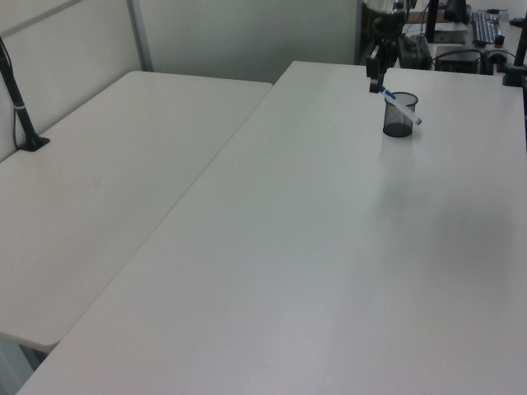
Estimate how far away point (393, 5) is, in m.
1.010
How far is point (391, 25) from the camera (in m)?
1.037
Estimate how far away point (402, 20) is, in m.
1.048
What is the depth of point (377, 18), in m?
1.039
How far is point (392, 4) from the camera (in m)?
1.009
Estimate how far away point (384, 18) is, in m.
1.031
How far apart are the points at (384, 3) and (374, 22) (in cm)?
4.6
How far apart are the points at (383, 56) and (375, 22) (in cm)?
7.6
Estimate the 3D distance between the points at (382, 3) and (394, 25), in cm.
5.2
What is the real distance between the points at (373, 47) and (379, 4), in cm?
8.7
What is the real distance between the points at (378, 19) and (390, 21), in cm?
2.6
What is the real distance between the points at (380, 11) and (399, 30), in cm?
6.0
